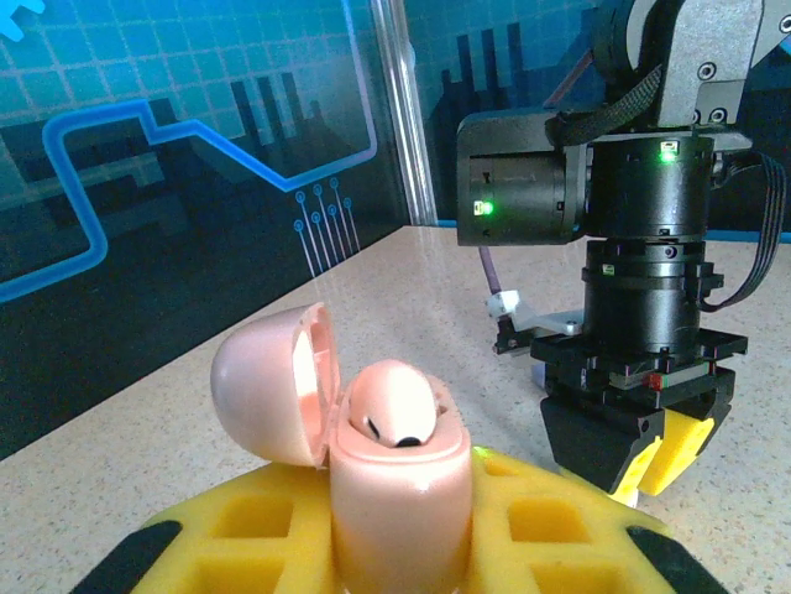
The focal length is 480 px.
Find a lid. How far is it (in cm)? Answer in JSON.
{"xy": [276, 376], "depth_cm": 6.2}
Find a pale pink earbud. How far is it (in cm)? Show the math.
Location: (391, 395)
Edge pixels: (393, 360), (393, 447)
Span in the image = 447 - 360 = 87 px
Physical span ≈ 1.2 cm
Depth = focal length * physical span / span in the image = 480 * 1.2 / 87 = 6.6 cm
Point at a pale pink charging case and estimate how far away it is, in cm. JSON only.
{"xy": [402, 500], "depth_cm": 5.8}
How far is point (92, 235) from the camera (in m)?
0.52
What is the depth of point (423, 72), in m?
0.82
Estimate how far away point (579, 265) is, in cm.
61.5
